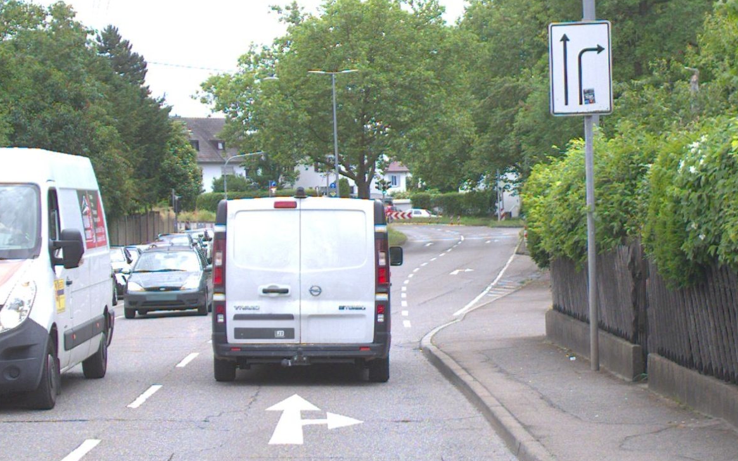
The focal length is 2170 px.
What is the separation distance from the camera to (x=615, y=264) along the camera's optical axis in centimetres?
2264

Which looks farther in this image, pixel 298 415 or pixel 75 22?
pixel 75 22

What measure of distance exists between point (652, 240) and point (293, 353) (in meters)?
3.75

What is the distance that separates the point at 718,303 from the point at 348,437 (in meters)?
2.93

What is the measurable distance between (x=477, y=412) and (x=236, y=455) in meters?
3.88

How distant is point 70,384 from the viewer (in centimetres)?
1947

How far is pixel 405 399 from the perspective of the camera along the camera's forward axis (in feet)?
65.6

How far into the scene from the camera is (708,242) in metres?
15.1

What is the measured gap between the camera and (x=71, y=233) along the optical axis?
19.9 metres

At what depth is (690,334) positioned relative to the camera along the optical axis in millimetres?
17300

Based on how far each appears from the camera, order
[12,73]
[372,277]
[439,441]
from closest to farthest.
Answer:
[439,441] → [372,277] → [12,73]

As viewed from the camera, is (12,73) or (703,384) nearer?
(703,384)

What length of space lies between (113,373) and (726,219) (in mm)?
10737

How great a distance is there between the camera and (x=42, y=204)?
21.1 meters

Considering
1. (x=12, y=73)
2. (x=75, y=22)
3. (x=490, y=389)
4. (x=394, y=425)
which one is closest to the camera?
(x=394, y=425)

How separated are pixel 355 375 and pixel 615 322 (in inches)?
116

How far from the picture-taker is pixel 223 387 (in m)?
21.6

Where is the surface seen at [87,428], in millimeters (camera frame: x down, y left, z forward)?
(1542, 2211, 17017)

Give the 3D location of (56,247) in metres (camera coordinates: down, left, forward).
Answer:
(0.16, 2.87, 19.90)

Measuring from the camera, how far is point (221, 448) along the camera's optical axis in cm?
1533

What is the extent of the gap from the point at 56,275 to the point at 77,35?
54.7 meters

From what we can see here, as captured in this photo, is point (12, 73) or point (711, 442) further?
point (12, 73)

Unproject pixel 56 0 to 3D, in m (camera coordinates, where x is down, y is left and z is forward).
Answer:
(-8.09, 11.07, 76.78)
